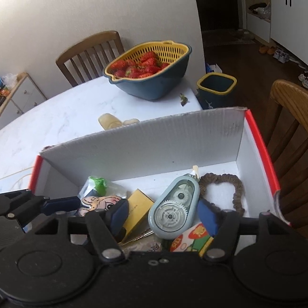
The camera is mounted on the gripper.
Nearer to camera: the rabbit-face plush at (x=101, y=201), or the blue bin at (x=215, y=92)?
The rabbit-face plush

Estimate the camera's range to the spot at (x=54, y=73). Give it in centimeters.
Roughly 109.0 cm

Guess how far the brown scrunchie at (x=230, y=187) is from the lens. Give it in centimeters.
Roughly 22.9 cm

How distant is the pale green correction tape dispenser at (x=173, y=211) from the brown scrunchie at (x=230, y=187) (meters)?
Roughly 0.093 m

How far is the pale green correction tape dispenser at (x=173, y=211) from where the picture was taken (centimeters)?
Roughly 19.8 cm

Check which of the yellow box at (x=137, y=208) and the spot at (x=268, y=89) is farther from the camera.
The spot at (x=268, y=89)

